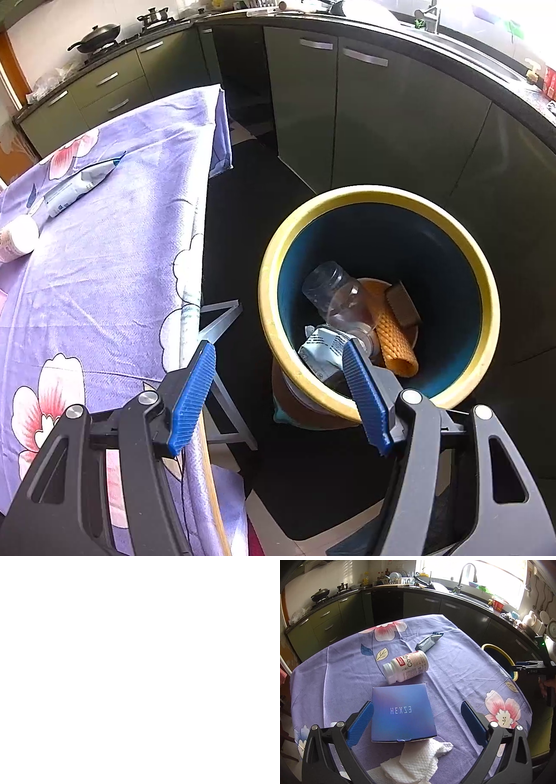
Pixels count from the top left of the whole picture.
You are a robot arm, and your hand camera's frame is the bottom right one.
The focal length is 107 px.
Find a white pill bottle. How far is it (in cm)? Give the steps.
Position in the image: (406, 667)
Opposite edges: (384, 676), (427, 657)
Apparent span = √((427 − 384)² + (676 − 657)²) = 47 px
Actual span ≈ 8.6 cm
Distance = focal length × actual span / apparent span = 107 × 8.6 / 47 = 19.6 cm
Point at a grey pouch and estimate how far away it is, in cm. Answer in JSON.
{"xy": [429, 641], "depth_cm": 27.8}
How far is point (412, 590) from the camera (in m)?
0.74
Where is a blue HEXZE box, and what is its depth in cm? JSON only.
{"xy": [402, 713], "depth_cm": 12.0}
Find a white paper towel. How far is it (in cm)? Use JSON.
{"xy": [418, 763], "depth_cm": 9.8}
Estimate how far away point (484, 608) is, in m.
0.53
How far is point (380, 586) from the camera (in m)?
0.86
